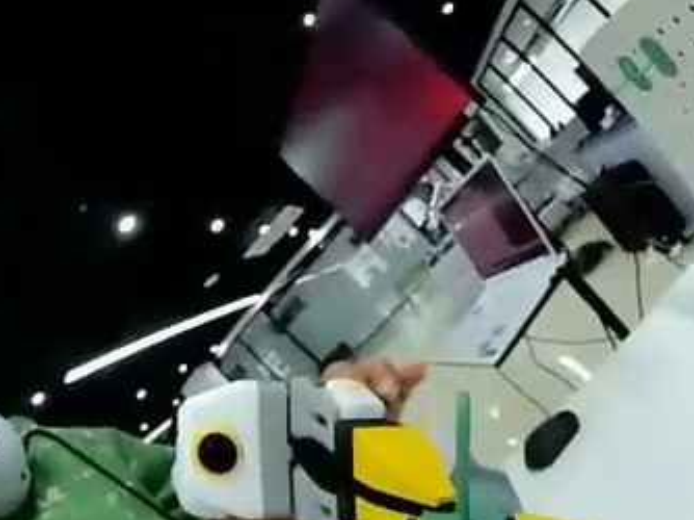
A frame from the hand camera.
### Which one is more in the foreground, point (426,115) or point (657,265)?
point (426,115)

### Compute the depth of point (356,261) in camera coordinates. Round it.
5.6 m

### Tell me the distance from the viewpoint to point (148,315). Round it.
5.0 m

### Give the depth of point (628,102) relative to the camera. Round it.
0.4 m

### Say the depth of point (310,313). Round it.
5.8 m

